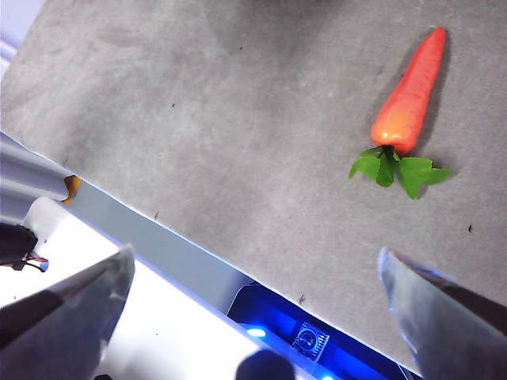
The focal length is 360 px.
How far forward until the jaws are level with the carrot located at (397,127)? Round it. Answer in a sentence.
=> Along the tool axis, the carrot located at (397,127) sits beyond the tool tip by 21 cm.
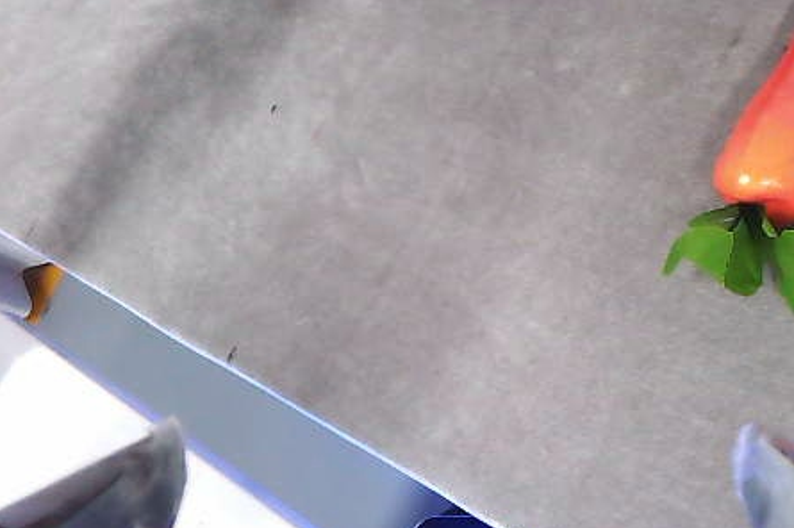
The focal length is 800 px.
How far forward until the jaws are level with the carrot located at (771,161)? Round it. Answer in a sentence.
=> Along the tool axis, the carrot located at (771,161) sits beyond the tool tip by 21 cm.
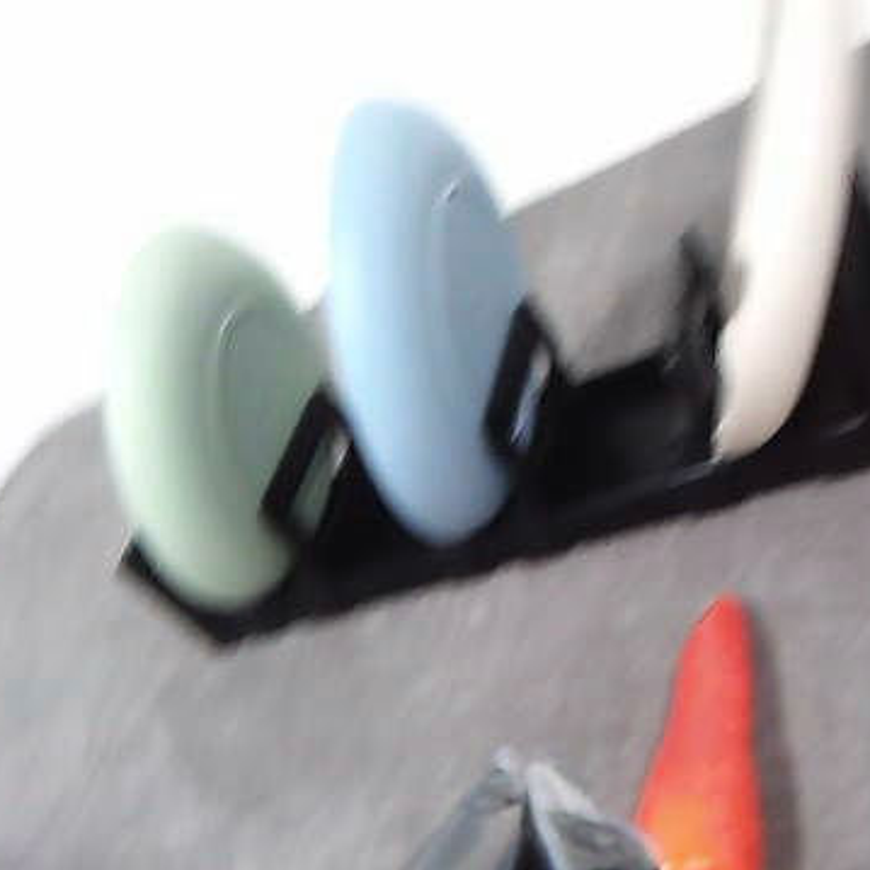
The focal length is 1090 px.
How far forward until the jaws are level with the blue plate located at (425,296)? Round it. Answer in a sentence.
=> Along the tool axis, the blue plate located at (425,296) sits beyond the tool tip by 32 cm.
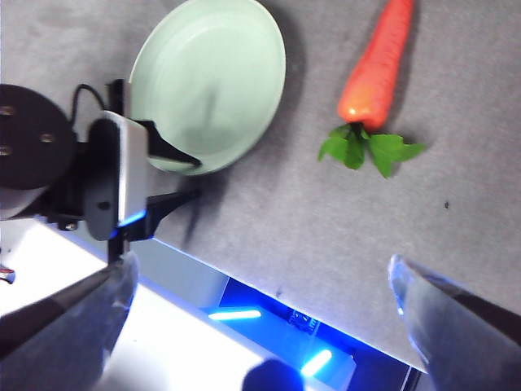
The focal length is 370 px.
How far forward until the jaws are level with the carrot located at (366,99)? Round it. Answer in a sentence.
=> Along the tool axis, the carrot located at (366,99) sits beyond the tool tip by 20 cm.
